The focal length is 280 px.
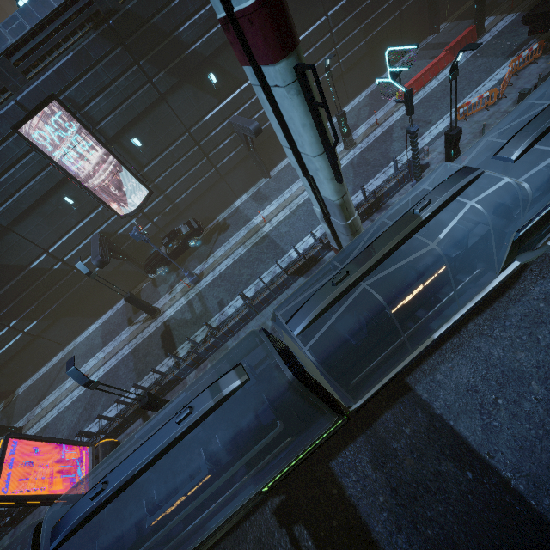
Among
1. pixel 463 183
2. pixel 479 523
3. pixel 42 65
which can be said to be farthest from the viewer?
pixel 42 65

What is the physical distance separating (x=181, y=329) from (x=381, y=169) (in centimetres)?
1524

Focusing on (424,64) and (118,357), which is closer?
(118,357)

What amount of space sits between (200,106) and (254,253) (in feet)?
33.2

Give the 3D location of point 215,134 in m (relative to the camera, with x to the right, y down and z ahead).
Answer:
(-4.07, -9.56, 18.72)

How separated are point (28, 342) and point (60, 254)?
7.80 meters

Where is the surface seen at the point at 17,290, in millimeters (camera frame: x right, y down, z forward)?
(-16818, 1039, 17969)

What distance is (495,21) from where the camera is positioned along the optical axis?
63.1 ft

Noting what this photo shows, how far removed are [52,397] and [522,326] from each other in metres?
26.5

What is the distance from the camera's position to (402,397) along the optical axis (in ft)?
34.0

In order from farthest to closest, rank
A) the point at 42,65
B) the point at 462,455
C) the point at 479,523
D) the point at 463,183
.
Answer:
the point at 42,65
the point at 462,455
the point at 479,523
the point at 463,183

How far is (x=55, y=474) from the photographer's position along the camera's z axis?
14.1 metres

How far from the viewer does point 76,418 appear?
54.3ft

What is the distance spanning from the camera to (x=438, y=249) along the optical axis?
21.5 feet

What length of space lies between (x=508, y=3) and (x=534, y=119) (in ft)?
71.2

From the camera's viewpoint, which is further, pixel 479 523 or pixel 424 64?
pixel 424 64

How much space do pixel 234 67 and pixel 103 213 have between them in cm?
1257

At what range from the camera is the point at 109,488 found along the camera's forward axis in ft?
21.8

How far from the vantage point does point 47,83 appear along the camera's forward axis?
45.3 ft

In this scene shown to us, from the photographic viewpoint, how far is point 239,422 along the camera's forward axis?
8.27 meters

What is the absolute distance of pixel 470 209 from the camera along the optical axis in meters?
9.12

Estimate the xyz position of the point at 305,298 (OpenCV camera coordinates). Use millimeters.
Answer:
(1512, 1171, 13625)

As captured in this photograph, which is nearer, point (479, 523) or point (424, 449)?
point (479, 523)
